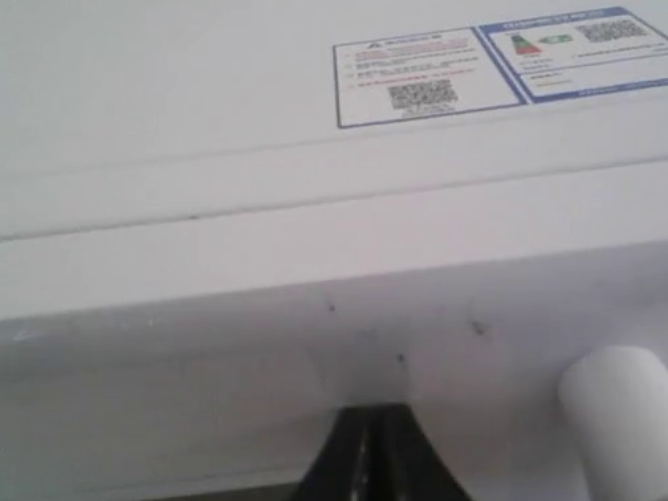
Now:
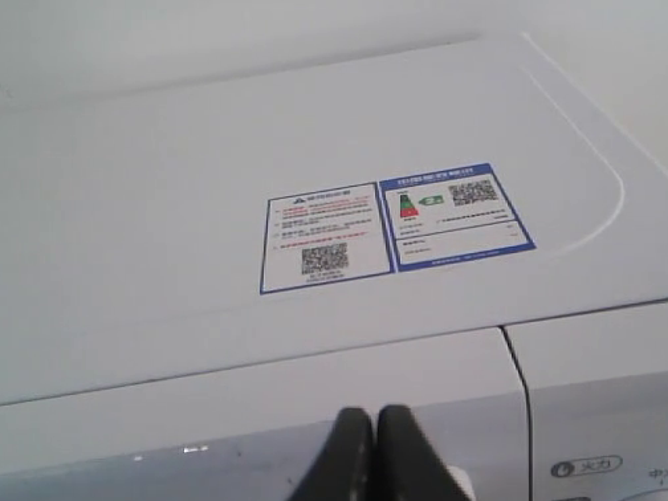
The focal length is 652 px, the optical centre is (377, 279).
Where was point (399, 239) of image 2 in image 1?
[523, 73]
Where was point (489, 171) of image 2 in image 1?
[626, 13]
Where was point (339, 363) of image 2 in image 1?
[471, 198]
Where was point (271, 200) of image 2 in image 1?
[336, 46]
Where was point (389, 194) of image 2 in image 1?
[494, 36]
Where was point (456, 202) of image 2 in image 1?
[591, 39]
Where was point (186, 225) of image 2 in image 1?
[227, 69]
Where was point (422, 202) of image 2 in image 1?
[543, 41]
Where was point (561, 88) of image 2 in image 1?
out of view
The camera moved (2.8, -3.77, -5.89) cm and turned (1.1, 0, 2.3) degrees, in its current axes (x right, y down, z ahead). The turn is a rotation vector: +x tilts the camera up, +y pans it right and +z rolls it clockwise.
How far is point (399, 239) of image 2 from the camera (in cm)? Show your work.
Same point in image 1: (523, 73)
Lens distortion: small
With the camera's turn undone = (523, 73) rotated by (-1.1, 0, -2.3) degrees = (514, 81)
Disparity in y = 81 − 239 = -158 px
Pixels from centre = 81 − 279 = -198 px
Depth = (focal length × move down − pixels from centre × move ahead) ÷ disparity = (652 × (-3.77) − (-198) × (-5.89)) ÷ (-158) = (-2458.04 − 1166.22) ÷ (-158) = -3624.26 ÷ (-158) = 22.9 cm
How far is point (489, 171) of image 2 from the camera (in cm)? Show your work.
Same point in image 1: (626, 13)
Lens distortion: small
With the camera's turn undone = (626, 13) rotated by (-1.1, 0, -2.3) degrees = (614, 18)
Disparity in y = 18 − 171 = -153 px
Pixels from centre = 18 − 279 = -261 px
Depth = (focal length × move down − pixels from centre × move ahead) ÷ disparity = (652 × (-3.77) − (-261) × (-5.89)) ÷ (-153) = (-2458.04 − 1537.29) ÷ (-153) = -3995.33 ÷ (-153) = 26.1 cm
